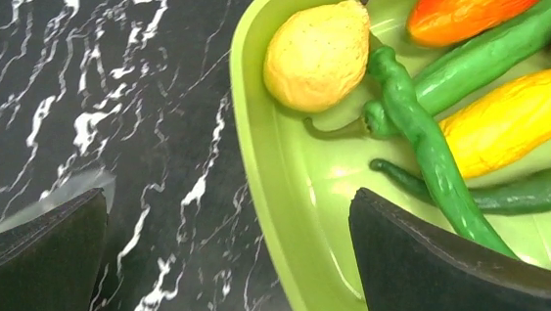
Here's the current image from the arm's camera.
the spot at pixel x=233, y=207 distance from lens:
14 inches
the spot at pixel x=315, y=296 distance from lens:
11 inches
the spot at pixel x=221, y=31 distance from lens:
15 inches
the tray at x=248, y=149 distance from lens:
11 inches
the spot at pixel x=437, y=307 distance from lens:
4 inches
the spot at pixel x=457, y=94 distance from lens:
13 inches
